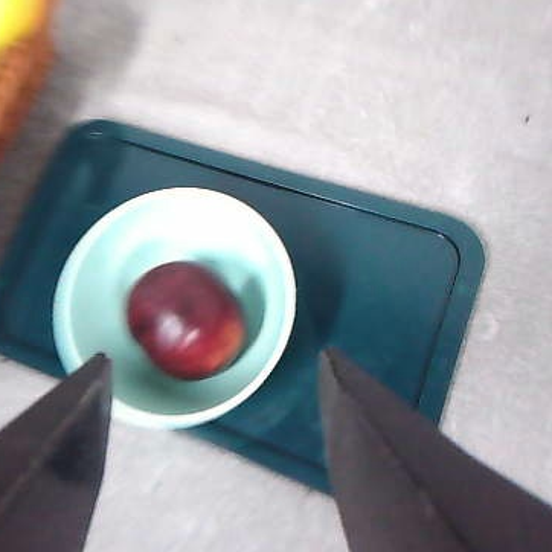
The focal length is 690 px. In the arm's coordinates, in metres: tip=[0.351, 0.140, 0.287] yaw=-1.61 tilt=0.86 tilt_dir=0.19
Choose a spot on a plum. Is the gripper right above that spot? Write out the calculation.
Plum: pixel (186, 320)
Spot straight below the gripper: (336, 489)
Error right in the picture ≈ -0.061 m
Error up in the picture ≈ 0.071 m
Picture right, in the arm's axes = (cos(yaw), sin(yaw)) = (cos(-1.61), sin(-1.61)) = (-0.039, -0.999)
Picture up, in the arm's axes = (-sin(yaw), cos(yaw)) = (0.999, -0.039)
Move = error right · picture right + error up · picture up = -0.061 · (-0.039, -0.999) + 0.071 · (0.999, -0.039) = (0.073, 0.058) m
Goal = tip + move = (0.351, 0.140) + (0.073, 0.058) = (0.424, 0.198) m
Distance to move = √(0.073² + 0.058²) = 0.093 m
Lined up (within 0.02 m)? 0.093 ≥ 0.02, so no
